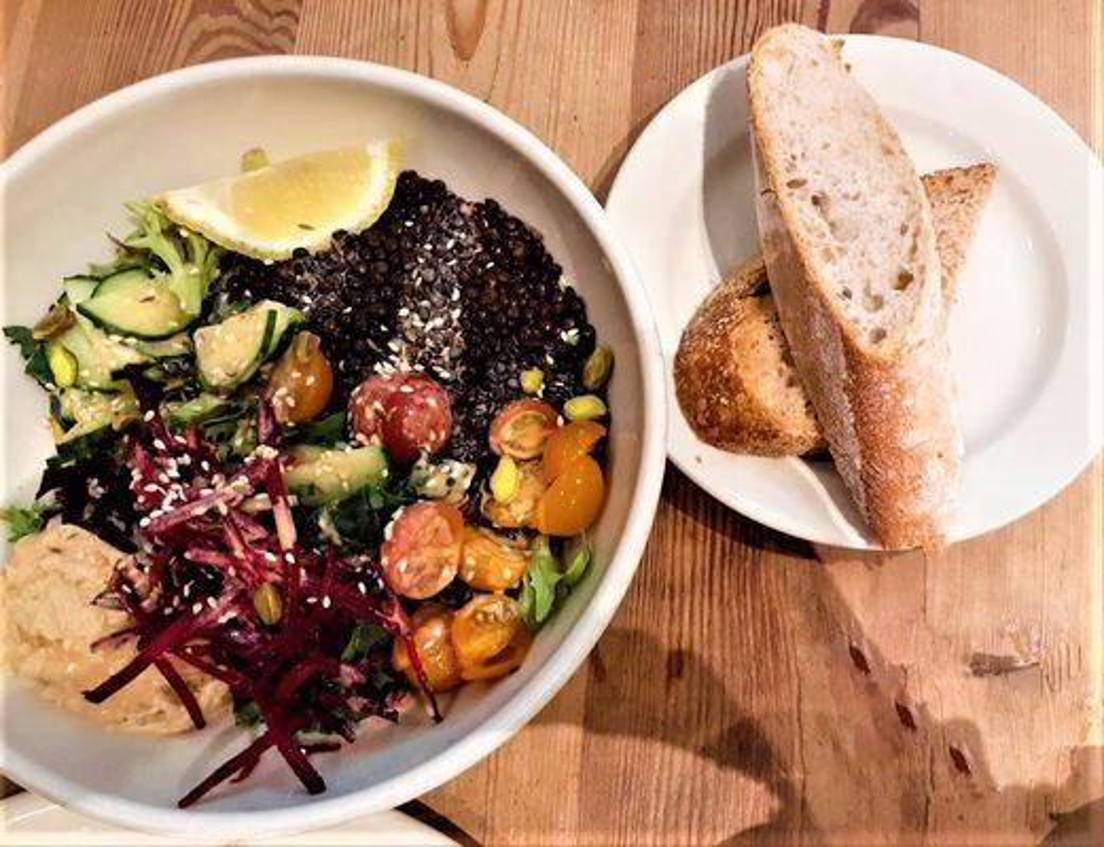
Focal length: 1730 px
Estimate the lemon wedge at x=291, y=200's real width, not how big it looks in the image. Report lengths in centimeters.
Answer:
It's about 3 cm across.
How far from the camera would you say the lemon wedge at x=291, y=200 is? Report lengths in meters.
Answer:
Its depth is about 0.53 m.
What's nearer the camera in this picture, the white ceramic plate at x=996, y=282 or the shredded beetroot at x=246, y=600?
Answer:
The shredded beetroot is closer to the camera.
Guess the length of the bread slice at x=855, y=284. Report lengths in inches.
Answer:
I'd guess 7 in.
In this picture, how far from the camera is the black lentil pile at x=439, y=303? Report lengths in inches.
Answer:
About 21 in.
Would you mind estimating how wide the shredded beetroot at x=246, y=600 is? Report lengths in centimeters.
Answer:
Looks like 8 cm.
